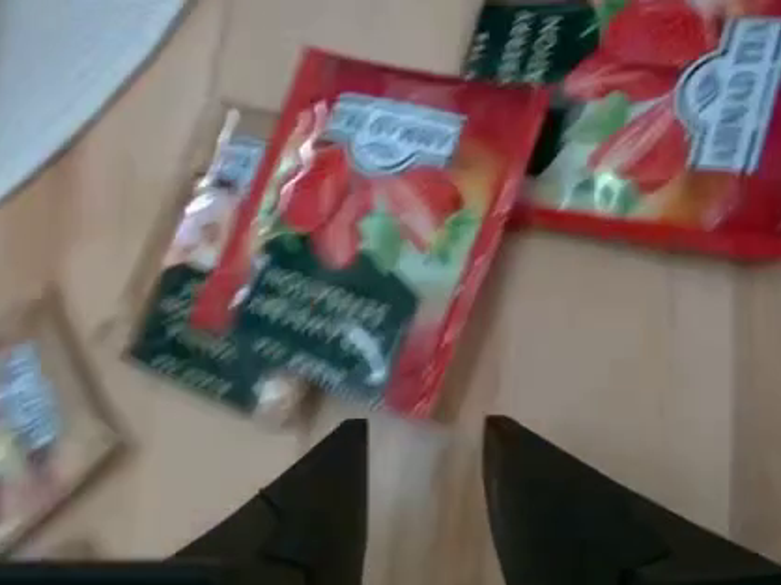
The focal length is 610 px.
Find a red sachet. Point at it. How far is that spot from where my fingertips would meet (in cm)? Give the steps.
Where the fingertips would meet: at (430, 448), depth ≈ 11.0 cm
Red sachet: at (339, 290), depth ≈ 14.1 cm
Forward = object depth - fingertip depth = 14.1 - 11.0 = 3.1 cm
Right of the fingertips ≈ -1.8 cm
Down from the fingertips ≈ -3.1 cm
Distance = √(forward² + right² + down²) = √(3.1² + (-1.8)² + (-3.1)²) = 4.7 cm
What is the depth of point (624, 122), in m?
0.135
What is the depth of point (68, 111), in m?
0.193
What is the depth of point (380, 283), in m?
0.139
